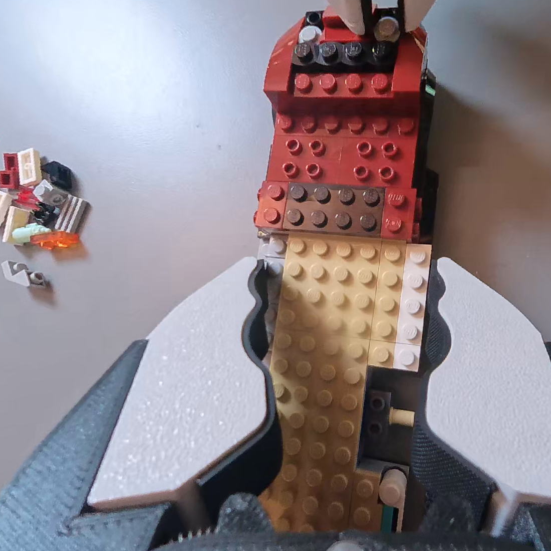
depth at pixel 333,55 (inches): 4.8
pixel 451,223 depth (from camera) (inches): 5.5
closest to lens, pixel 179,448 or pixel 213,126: pixel 179,448
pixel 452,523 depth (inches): 2.1
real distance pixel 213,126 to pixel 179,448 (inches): 5.7
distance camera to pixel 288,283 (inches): 5.4
